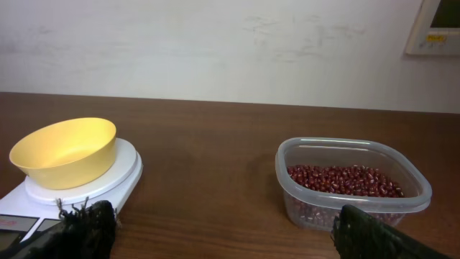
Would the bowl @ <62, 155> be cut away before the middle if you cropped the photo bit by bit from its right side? no
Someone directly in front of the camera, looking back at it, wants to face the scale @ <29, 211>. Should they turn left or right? right
